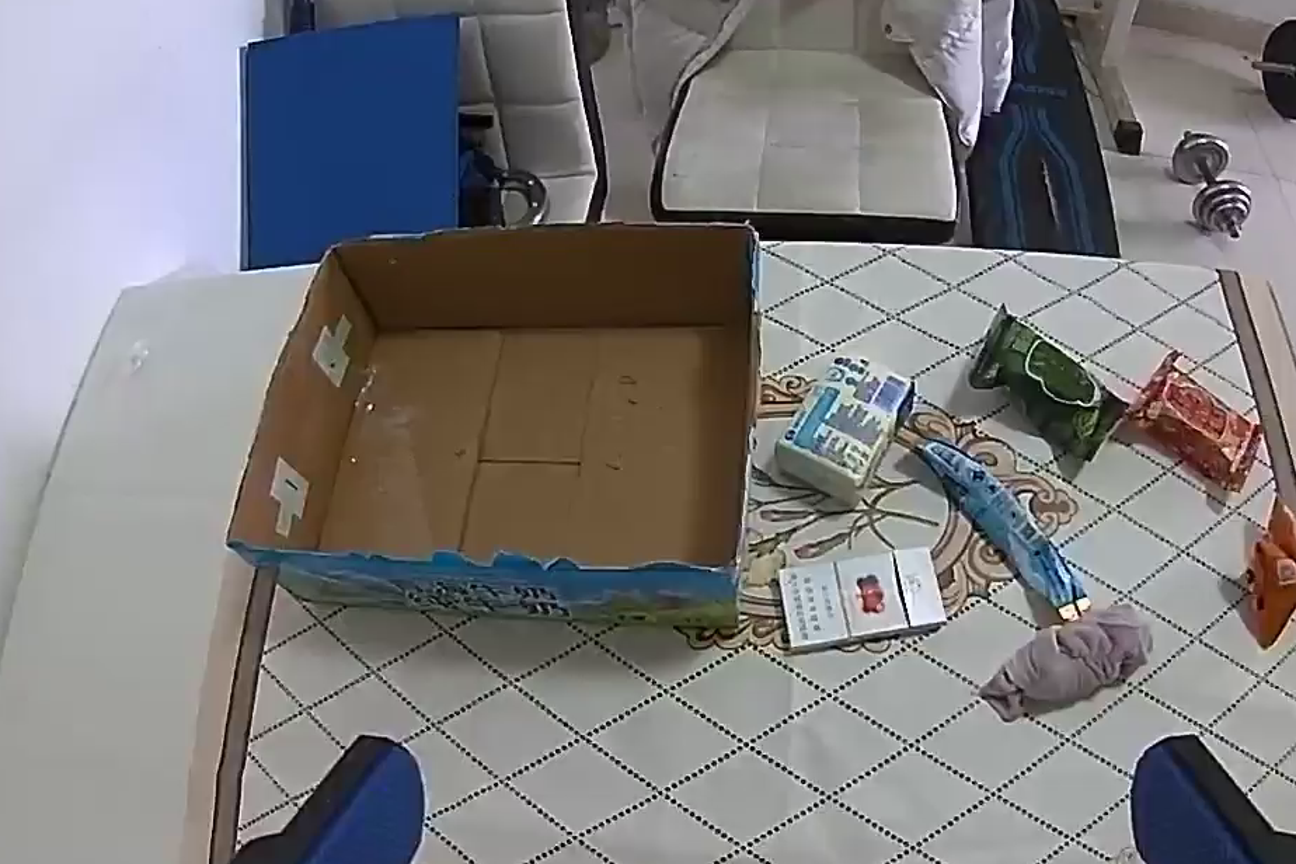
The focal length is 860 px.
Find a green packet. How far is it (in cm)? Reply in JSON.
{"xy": [1061, 399], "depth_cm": 60.1}
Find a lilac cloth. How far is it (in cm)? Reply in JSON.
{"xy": [1068, 664], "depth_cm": 52.2}
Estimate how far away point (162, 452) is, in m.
0.638
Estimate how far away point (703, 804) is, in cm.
51.9
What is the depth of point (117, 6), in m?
0.613
